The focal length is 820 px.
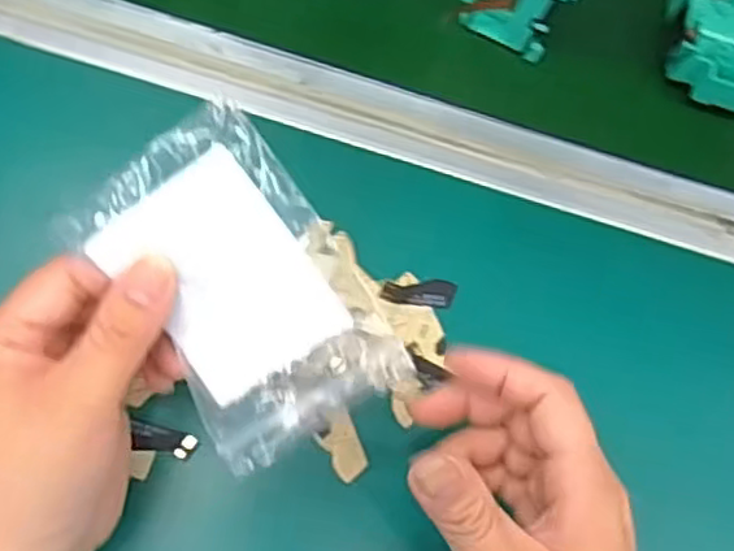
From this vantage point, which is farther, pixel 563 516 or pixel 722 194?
pixel 722 194

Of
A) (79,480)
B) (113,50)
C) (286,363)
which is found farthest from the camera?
(113,50)

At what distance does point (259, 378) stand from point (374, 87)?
18.5 cm

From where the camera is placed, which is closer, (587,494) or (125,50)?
(587,494)

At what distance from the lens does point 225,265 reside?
0.972 ft

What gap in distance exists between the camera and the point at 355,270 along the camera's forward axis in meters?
0.384

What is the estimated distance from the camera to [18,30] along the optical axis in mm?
406

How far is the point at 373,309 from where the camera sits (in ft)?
1.255

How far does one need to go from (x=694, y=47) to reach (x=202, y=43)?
0.247 meters

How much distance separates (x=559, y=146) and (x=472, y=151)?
0.146 feet

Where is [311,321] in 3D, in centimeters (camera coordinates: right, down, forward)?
(-2.1, 1.7, 30.2)

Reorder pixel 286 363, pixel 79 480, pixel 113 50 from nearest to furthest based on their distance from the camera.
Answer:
pixel 79 480 → pixel 286 363 → pixel 113 50

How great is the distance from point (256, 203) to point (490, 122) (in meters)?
0.173

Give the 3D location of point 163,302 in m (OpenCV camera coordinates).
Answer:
(-0.070, 0.009, 0.284)

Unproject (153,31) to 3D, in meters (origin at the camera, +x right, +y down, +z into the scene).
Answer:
(-0.107, -0.122, 0.413)

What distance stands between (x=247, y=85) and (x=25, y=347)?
18.1 centimetres

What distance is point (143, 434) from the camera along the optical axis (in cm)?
36.0

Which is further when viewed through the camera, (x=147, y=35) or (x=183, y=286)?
(x=147, y=35)

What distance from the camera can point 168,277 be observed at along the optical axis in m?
0.284

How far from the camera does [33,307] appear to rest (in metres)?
0.284

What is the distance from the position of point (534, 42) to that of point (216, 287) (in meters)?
0.229

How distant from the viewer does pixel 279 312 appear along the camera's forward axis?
0.989ft

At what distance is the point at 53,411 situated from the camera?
0.863 feet
